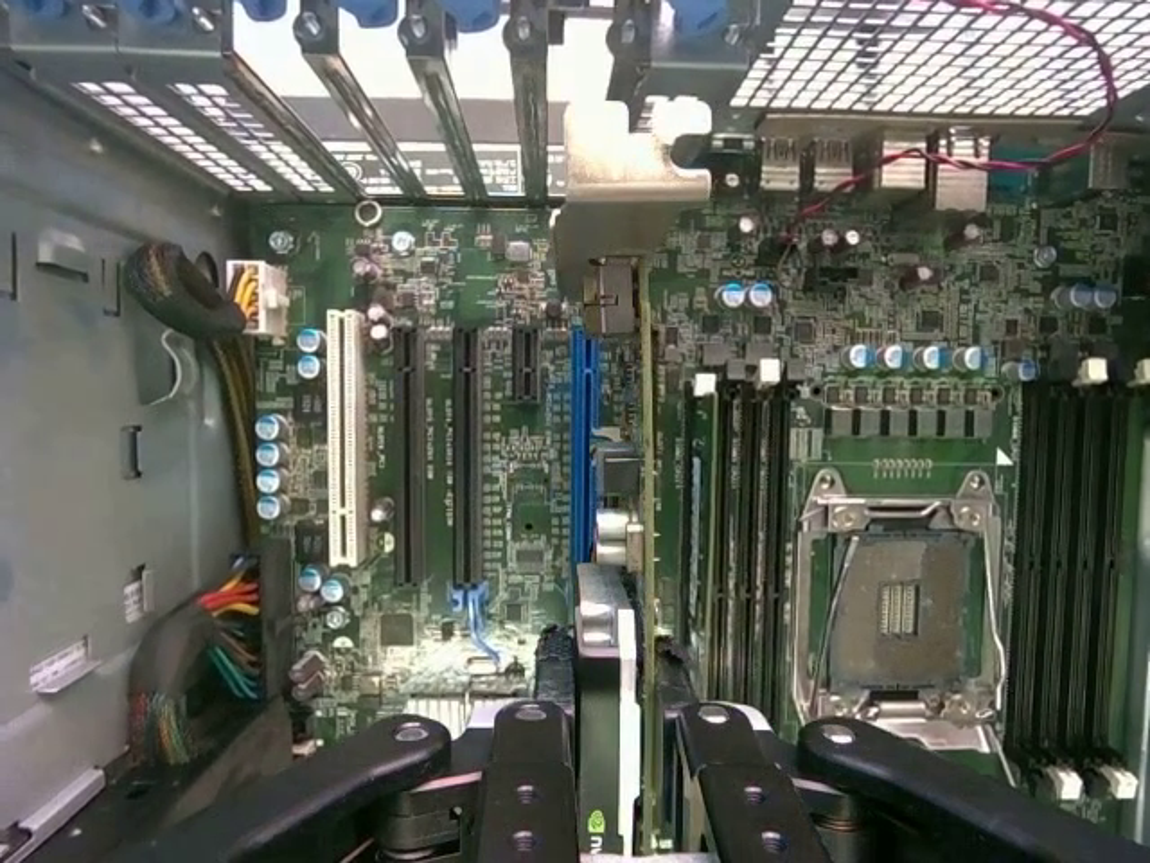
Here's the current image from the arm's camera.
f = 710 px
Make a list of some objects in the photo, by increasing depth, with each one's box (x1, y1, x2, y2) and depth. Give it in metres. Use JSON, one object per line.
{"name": "multicolored cable bundle", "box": [198, 559, 259, 699], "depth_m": 0.218}
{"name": "white PCI slot", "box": [325, 309, 367, 566], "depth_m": 0.236}
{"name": "blue silver capacitor", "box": [296, 354, 323, 379], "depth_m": 0.239}
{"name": "black RAM slot", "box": [512, 325, 541, 403], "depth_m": 0.239}
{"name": "blue silver capacitor", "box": [296, 327, 325, 354], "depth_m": 0.239}
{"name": "blue silver capacitor", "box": [255, 442, 288, 467], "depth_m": 0.240}
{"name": "blue silver capacitor", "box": [253, 414, 289, 440], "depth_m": 0.240}
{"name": "blue silver capacitor", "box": [255, 467, 286, 494], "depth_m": 0.240}
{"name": "blue silver capacitor", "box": [257, 494, 289, 521], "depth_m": 0.240}
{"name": "blue silver capacitor", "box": [746, 282, 774, 311], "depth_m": 0.241}
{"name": "blue silver capacitor", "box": [719, 282, 748, 309], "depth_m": 0.242}
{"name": "blue PCIe slot", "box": [570, 327, 600, 579], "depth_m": 0.243}
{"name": "black PCIe slot", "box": [394, 327, 426, 586], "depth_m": 0.243}
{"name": "blue silver capacitor", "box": [296, 565, 327, 593], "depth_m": 0.243}
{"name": "blue silver capacitor", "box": [320, 575, 349, 604], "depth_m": 0.243}
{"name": "blue silver capacitor", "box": [841, 343, 873, 372], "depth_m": 0.244}
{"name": "black PCIe slot", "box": [451, 327, 483, 586], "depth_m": 0.252}
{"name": "black PCIe slot", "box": [708, 387, 735, 699], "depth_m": 0.256}
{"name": "black RAM slot", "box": [749, 387, 791, 726], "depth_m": 0.256}

